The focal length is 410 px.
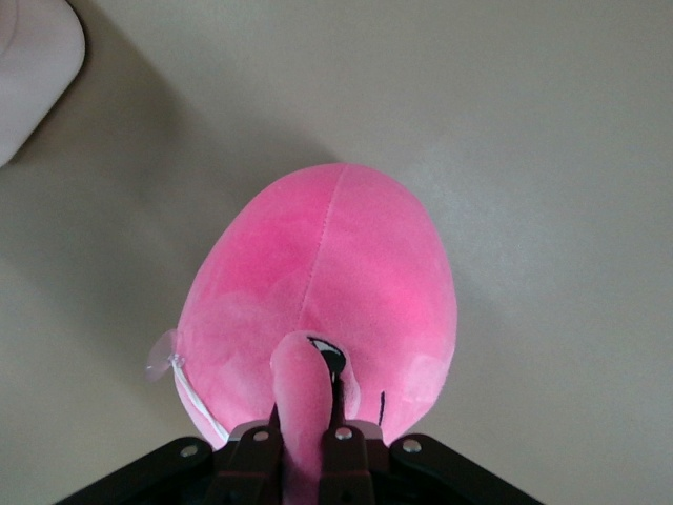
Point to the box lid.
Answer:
(33, 62)

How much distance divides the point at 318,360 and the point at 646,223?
36.9cm

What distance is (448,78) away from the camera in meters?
0.362

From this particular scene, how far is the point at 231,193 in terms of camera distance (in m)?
0.396

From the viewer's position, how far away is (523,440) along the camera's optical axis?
1.352 feet

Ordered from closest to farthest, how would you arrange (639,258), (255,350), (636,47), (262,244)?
(255,350), (262,244), (636,47), (639,258)

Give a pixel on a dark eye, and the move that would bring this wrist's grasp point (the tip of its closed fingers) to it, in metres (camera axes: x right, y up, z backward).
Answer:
(333, 361), offset (0.009, 0.019, 0.009)

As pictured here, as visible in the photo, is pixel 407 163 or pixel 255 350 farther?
pixel 407 163

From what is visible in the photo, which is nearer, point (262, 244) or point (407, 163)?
point (262, 244)

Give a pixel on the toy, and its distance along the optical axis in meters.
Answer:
(327, 315), 0.177 meters

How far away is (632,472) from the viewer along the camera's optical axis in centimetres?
40.8

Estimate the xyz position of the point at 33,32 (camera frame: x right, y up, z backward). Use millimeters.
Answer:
(-231, 167, -305)

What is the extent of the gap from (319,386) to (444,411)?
12.66 inches

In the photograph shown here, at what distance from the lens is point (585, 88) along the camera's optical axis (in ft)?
1.163

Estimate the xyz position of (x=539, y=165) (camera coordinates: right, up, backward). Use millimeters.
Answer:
(183, 80, -368)

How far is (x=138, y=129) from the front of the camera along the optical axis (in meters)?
0.394

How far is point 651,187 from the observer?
36.3 centimetres

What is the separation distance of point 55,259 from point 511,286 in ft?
1.527

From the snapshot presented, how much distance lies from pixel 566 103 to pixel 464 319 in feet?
0.709

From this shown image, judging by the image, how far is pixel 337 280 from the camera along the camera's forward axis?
18.6 cm
